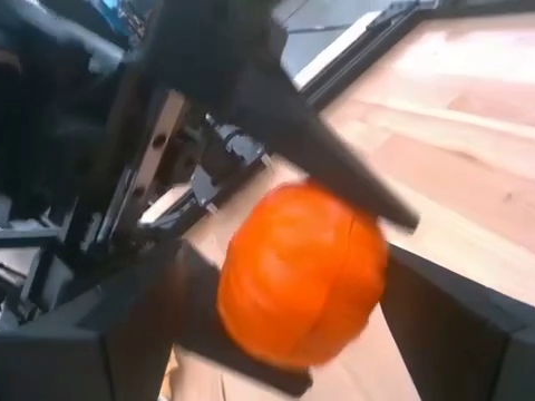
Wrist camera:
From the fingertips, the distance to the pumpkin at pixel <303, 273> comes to 1.7 centimeters.
